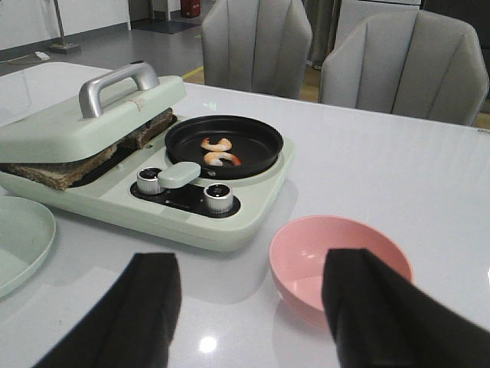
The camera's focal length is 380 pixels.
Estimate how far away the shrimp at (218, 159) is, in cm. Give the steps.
True size ≈ 4.7 cm
Edges: (204, 159), (239, 159)
Size in the image = 239 - 204 = 35 px
Distance = focal length * true size / size in the image = 380 * 4.7 / 35 = 51.0 cm
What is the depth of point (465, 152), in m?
0.698
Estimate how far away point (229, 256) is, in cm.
43.5
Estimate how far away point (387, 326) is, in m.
0.076
